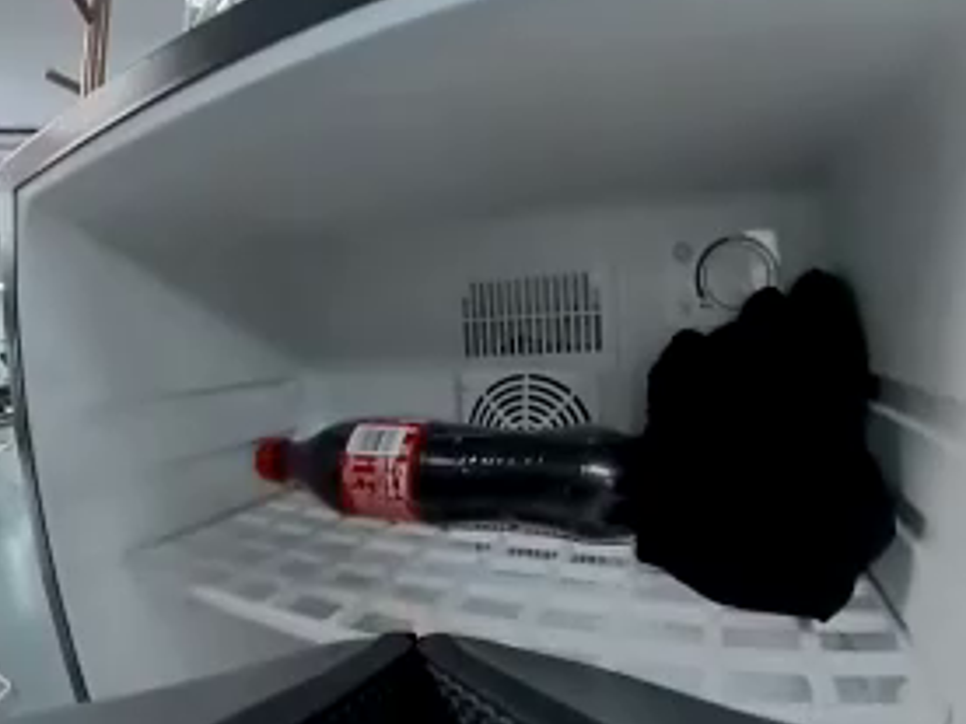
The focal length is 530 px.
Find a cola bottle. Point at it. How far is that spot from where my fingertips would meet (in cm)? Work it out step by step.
Where the fingertips would meet: pixel (397, 627), depth ≈ 10.7 cm
Cola bottle: pixel (456, 473), depth ≈ 27.4 cm
Ahead = object depth − fingertip depth = 27.4 − 10.7 = 16.7 cm
Right of the fingertips ≈ 2.1 cm
Down from the fingertips ≈ -0.3 cm
Distance = √(ahead² + right² + down²) = √(16.7² + 2.1² + (-0.3)²) = 16.8 cm
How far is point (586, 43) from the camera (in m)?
0.123
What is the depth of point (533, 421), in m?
0.308
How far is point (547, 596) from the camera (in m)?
0.213
